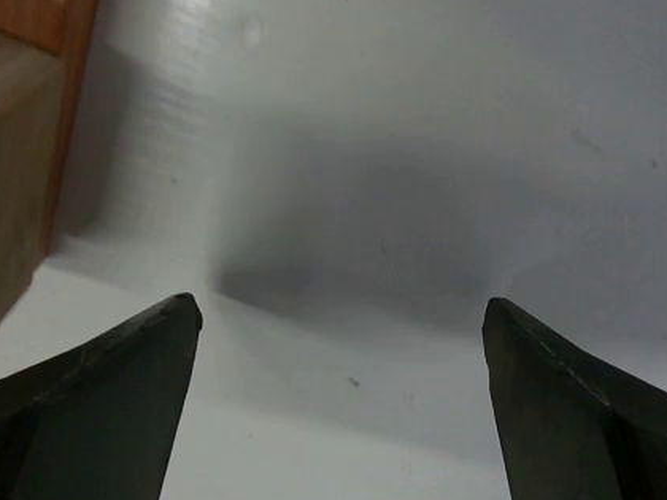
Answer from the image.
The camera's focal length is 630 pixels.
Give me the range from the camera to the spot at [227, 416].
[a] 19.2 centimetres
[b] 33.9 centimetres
a
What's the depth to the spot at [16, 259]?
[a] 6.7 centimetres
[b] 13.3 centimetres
b
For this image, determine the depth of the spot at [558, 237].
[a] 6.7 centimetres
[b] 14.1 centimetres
b
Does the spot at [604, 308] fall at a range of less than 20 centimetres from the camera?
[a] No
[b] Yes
b
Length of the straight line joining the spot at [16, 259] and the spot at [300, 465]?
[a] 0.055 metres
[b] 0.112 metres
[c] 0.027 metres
b
